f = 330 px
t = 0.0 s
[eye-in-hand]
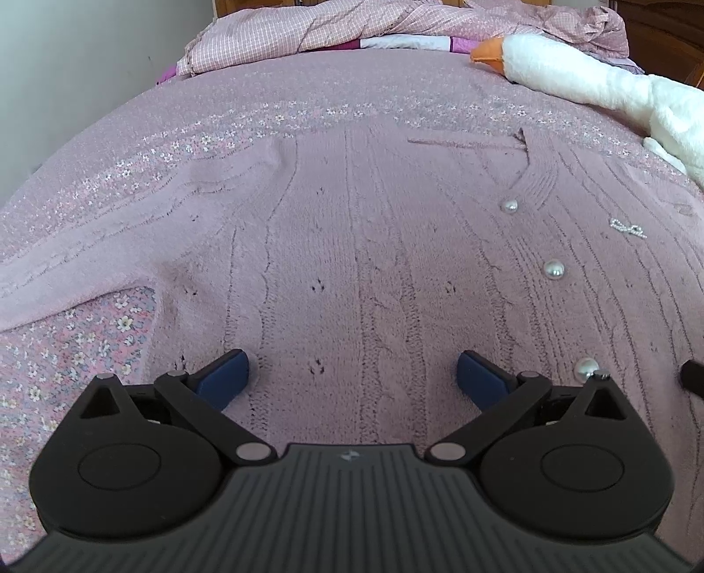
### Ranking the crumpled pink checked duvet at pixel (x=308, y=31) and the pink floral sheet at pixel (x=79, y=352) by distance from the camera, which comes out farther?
The crumpled pink checked duvet.

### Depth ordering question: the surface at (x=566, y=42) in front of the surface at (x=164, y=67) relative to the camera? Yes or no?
Yes.

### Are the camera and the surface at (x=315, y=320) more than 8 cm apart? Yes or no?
Yes.

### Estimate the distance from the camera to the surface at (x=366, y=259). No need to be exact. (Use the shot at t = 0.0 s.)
19 cm.

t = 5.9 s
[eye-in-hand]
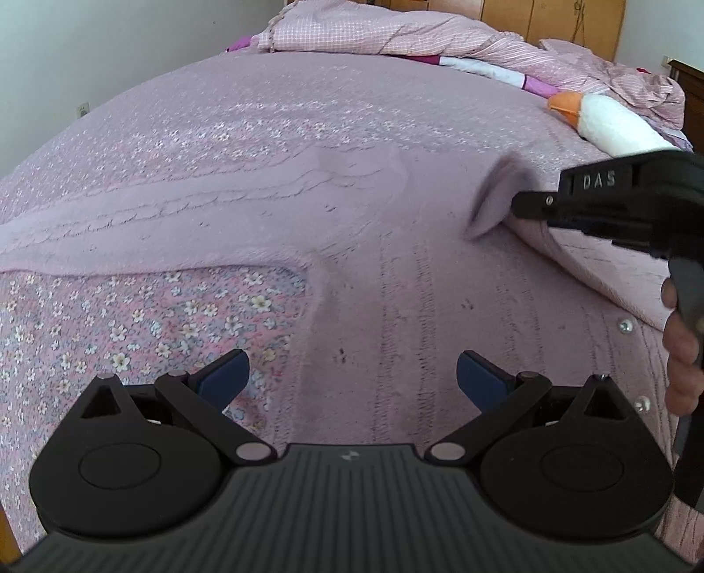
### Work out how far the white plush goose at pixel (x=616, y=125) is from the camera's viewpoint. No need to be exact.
44 cm.

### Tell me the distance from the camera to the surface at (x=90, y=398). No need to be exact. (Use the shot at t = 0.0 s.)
7 cm.

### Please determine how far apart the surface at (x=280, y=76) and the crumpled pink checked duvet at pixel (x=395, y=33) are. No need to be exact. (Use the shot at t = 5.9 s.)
51 cm.

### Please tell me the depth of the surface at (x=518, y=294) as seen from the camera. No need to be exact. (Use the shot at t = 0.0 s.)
17 cm.

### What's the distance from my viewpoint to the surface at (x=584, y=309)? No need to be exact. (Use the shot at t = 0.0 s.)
15 cm.

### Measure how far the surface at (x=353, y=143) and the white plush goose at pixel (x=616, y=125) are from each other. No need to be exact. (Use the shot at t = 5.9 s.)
56 cm.

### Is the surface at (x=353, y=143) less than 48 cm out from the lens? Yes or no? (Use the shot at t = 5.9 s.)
Yes.

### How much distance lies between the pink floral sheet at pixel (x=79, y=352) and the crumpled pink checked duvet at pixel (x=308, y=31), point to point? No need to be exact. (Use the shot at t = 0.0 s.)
102 cm.

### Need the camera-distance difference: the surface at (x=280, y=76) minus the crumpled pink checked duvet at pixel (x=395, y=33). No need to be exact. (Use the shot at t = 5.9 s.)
-25 cm.

